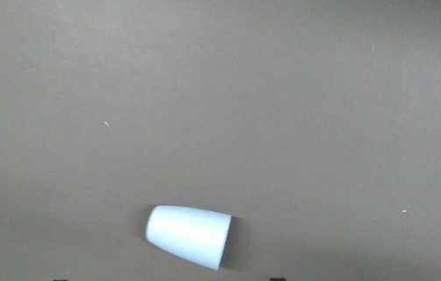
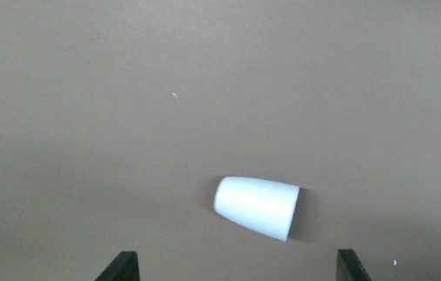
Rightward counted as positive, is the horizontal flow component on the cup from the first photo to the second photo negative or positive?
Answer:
positive
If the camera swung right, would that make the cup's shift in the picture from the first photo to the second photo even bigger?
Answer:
no
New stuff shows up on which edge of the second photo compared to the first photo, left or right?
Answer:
left
